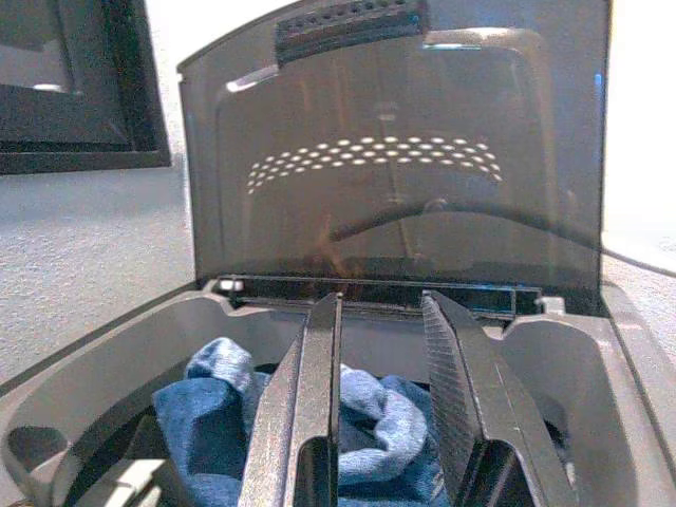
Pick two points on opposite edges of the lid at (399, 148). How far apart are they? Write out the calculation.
Real size ≈ 42.0 cm
Opposite edges: (188, 141), (601, 156)
Size in the image = √((601 - 188)² + (156 - 141)²) = 413 px
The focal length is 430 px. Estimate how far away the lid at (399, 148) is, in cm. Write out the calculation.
Depth = focal length · real size / size in the image = 430 · 42.0 / 413 = 43.7 cm
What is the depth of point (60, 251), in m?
0.526
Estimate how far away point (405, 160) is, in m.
0.402
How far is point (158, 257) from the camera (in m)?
0.661
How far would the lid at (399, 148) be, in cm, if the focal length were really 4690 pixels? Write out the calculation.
Depth = focal length · real size / size in the image = 4690 · 42.0 / 413 = 476.9 cm
